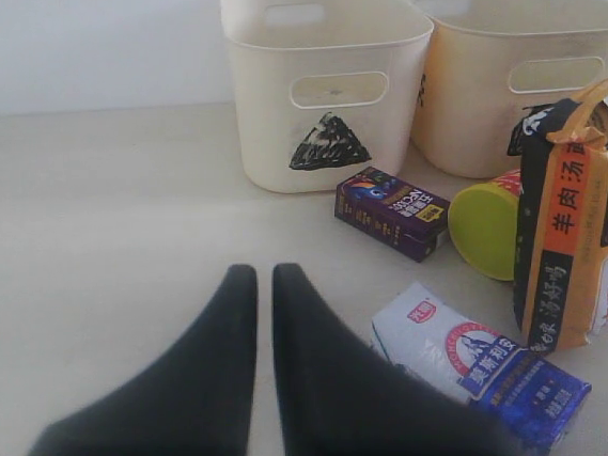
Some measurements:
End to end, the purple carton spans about 9 cm.
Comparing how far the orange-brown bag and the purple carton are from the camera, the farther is the purple carton.
